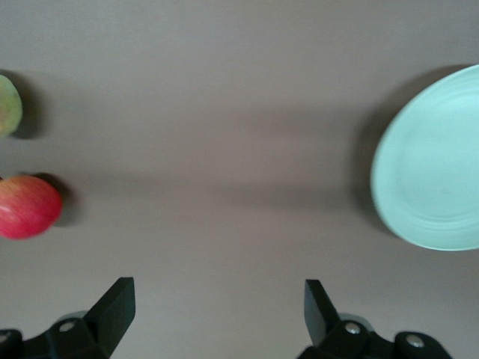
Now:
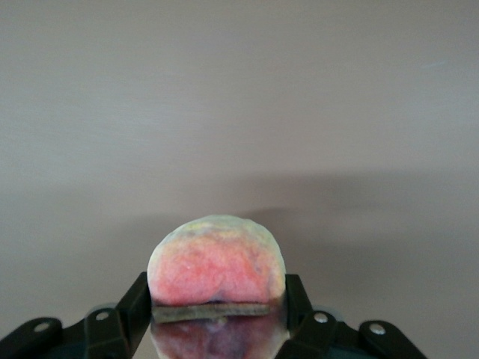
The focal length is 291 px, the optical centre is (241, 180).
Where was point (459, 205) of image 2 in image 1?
[257, 84]
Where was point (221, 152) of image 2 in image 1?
[87, 28]
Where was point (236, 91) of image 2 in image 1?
out of view
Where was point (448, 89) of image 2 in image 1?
out of view
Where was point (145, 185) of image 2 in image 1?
[34, 50]
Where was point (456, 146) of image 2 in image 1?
[257, 38]
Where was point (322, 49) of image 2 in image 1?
out of view
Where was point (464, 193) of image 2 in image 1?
[262, 75]
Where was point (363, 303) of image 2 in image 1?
[190, 148]
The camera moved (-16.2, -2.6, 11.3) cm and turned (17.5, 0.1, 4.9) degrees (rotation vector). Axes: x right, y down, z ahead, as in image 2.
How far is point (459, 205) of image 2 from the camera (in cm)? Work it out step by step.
Match in image 1: (257, 84)
Lens distortion: small
With the camera's turn undone = (257, 84) rotated by (-17.5, -0.1, -4.9) degrees = (252, 175)
Shift in x = 252 − 459 = -207 px
Pixels from centre = 252 − 241 = 11 px
Depth = (focal length × move right − pixels from centre × move ahead) / shift = (291 × (-16.2) − 11 × 11.3) / (-207) = (-4714.2 − 124.3) / (-207) = -4838.5 / (-207) = 23.4 cm
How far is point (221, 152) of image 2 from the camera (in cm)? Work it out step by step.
Match in image 1: (87, 28)
Lens distortion: small
With the camera's turn undone = (87, 28) rotated by (-17.5, -0.1, -4.9) degrees = (93, 140)
Shift in x = 93 − 221 = -128 px
Pixels from centre = 93 − 241 = -148 px
Depth = (focal length × move right − pixels from centre × move ahead) / shift = (291 × (-16.2) − (-148) × 11.3) / (-128) = (-4714.2 − (-1672.4)) / (-128) = -3041.8 / (-128) = 23.8 cm
